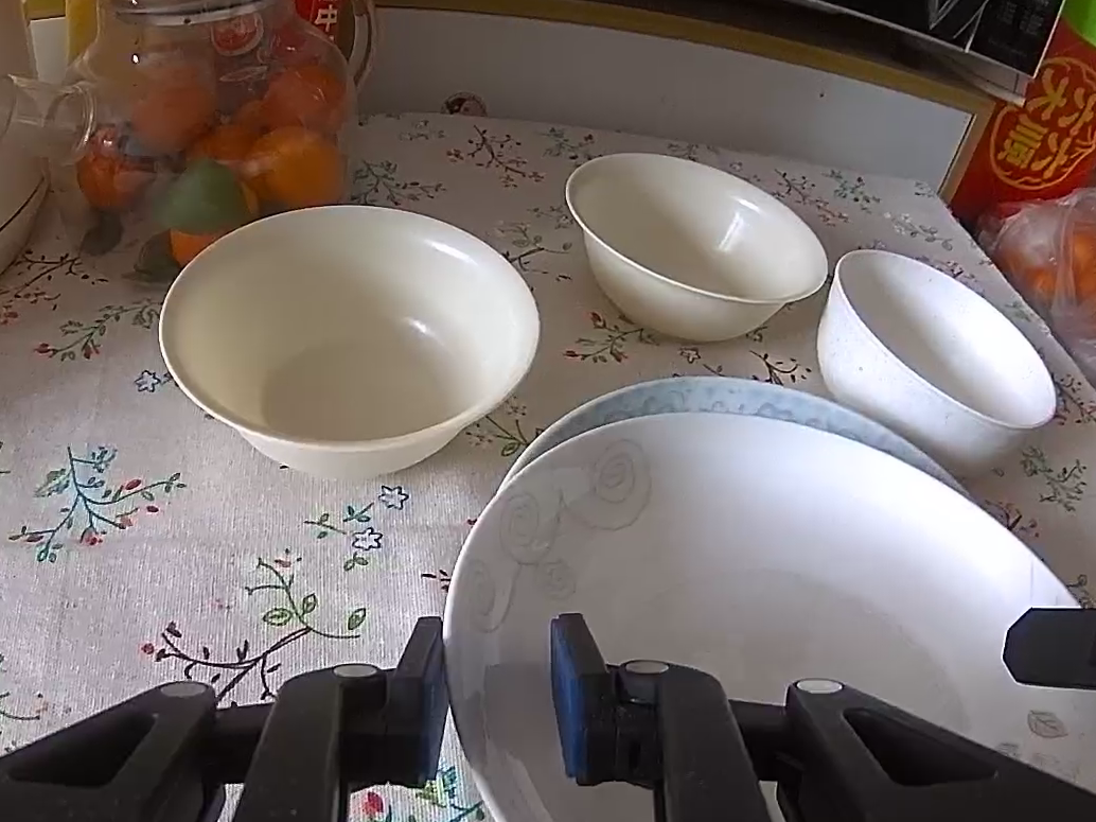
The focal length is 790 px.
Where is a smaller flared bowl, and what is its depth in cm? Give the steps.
Location: (693, 246)
Endpoints: (565, 189), (792, 303)
Size in pixels = sqrt((792 - 565)**2 + (303 - 189)**2) = 254 px
True size ~ 10.8 cm
Depth = focal length * true size / size in pixels = 790 * 10.8 / 254 = 33.6 cm
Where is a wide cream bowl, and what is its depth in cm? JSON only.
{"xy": [349, 336], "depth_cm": 28.5}
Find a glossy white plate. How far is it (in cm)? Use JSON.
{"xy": [773, 580], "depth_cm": 20.2}
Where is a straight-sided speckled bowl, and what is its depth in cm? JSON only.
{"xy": [932, 357], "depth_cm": 33.5}
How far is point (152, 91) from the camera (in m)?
0.25
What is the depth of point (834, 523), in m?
0.20
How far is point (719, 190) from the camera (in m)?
0.35
